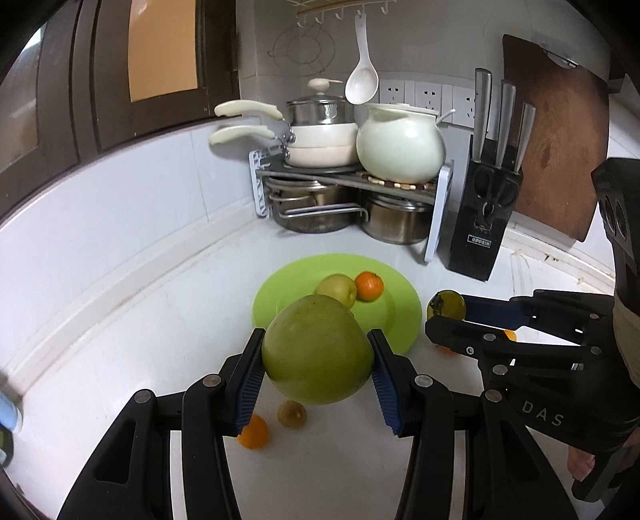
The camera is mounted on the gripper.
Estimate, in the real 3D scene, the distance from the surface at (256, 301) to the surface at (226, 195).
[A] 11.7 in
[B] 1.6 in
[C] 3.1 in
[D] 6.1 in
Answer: [A] 11.7 in
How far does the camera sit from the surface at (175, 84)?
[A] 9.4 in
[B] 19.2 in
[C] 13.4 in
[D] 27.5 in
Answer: [C] 13.4 in
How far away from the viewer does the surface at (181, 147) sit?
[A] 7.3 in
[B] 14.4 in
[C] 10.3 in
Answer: [B] 14.4 in
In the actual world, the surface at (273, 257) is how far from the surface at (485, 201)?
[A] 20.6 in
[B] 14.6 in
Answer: [B] 14.6 in
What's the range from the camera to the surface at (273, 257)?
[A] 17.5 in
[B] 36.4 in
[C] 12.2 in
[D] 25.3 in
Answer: [A] 17.5 in
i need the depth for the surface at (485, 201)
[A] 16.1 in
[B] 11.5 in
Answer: [B] 11.5 in
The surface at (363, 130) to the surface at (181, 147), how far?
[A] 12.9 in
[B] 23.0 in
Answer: [A] 12.9 in
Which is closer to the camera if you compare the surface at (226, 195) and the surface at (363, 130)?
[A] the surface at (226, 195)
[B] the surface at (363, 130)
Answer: [B] the surface at (363, 130)
